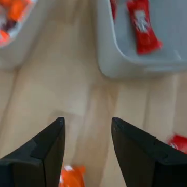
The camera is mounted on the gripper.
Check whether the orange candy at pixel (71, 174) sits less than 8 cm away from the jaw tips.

No.

